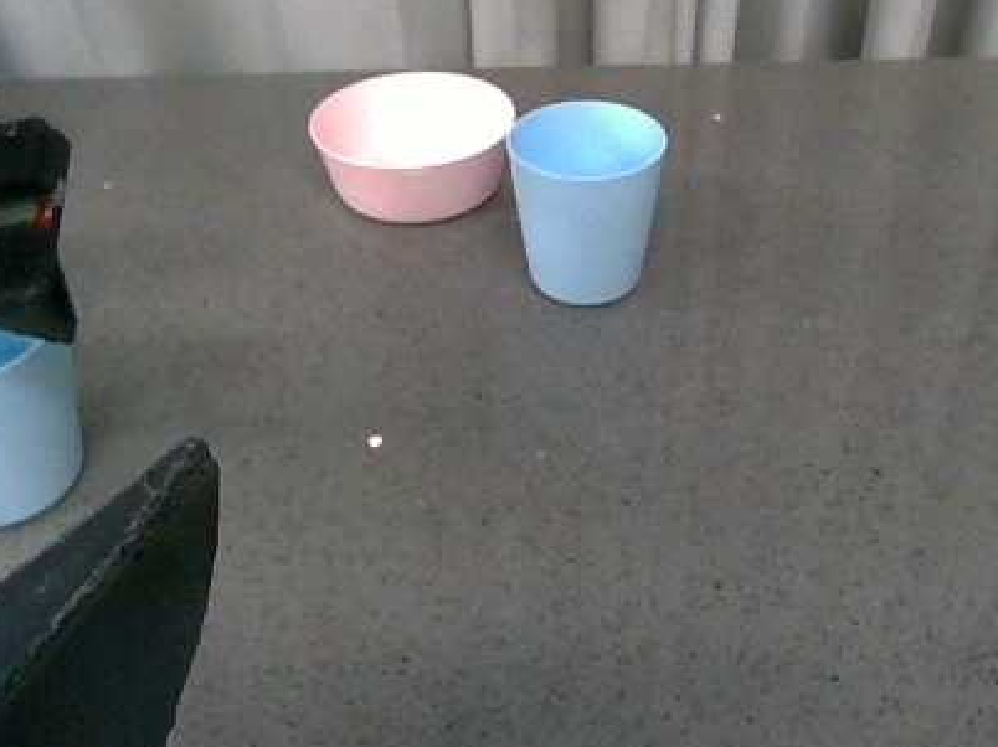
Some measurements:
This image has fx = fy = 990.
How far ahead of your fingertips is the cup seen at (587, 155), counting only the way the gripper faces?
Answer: 38.7 centimeters
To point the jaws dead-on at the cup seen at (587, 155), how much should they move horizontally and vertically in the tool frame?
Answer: right 1.4 centimeters; down 14.7 centimeters
